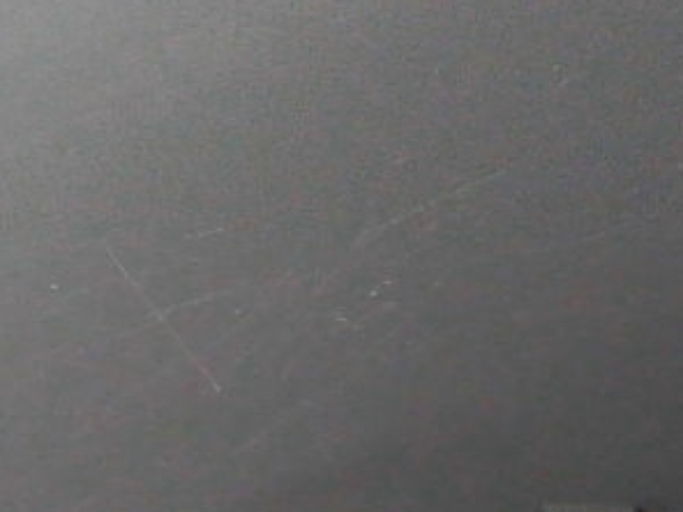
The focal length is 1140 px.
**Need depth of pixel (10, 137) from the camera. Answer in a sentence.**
The estimated depth of pixel (10, 137) from the camera is 35.7 centimeters.

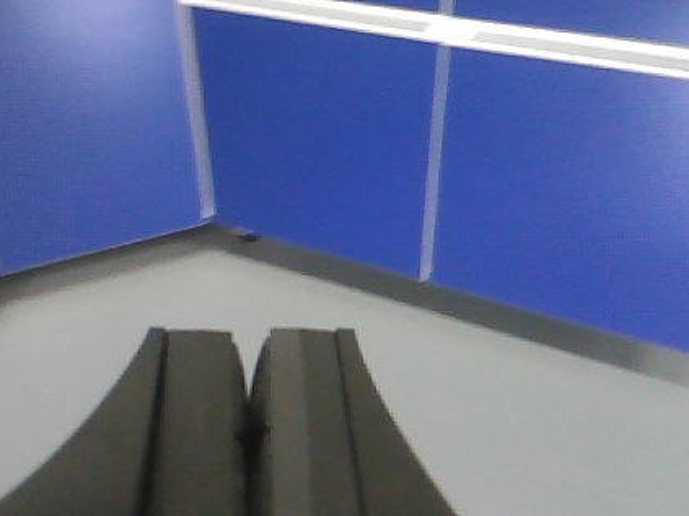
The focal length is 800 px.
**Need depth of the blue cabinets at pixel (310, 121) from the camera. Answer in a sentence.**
The estimated depth of the blue cabinets at pixel (310, 121) from the camera is 120.2 centimeters.

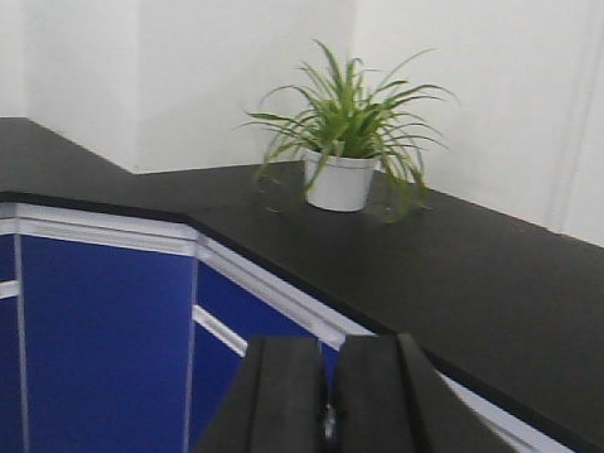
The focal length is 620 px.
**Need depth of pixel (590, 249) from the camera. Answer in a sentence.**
The estimated depth of pixel (590, 249) from the camera is 128.1 centimeters.

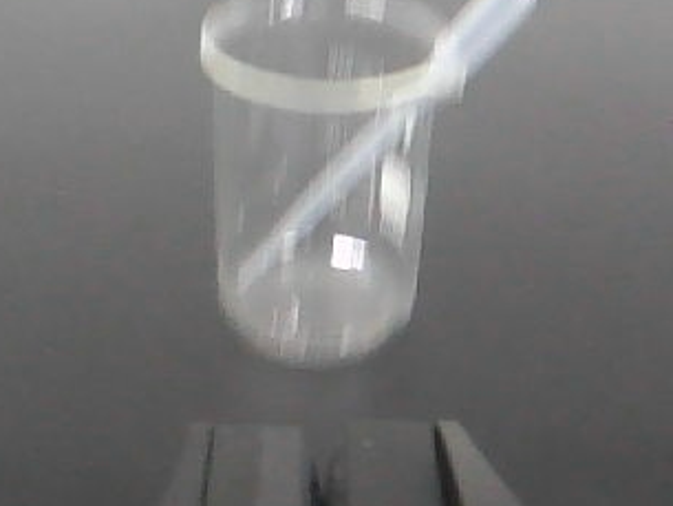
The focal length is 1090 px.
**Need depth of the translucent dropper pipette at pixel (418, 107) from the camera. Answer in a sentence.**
The estimated depth of the translucent dropper pipette at pixel (418, 107) from the camera is 32.5 centimeters.

